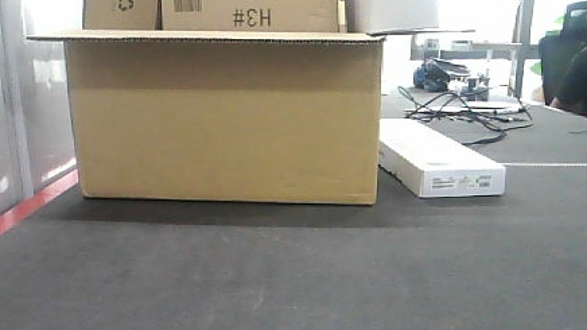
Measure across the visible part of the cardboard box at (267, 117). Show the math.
True span ≈ 43.7 cm
Edge pixels: (72, 114), (379, 119)
Span in pixels = √((379 - 72)² + (119 - 114)²) = 307 px
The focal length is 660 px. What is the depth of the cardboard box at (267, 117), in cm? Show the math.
Distance = focal length · true span / span in pixels = 660 · 43.7 / 307 = 93.9 cm
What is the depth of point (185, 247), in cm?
79.4
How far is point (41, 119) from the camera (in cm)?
113.4
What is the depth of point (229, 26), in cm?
93.2
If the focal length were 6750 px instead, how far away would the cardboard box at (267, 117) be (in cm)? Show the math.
Distance = focal length · true span / span in pixels = 6750 · 43.7 / 307 = 960.8 cm
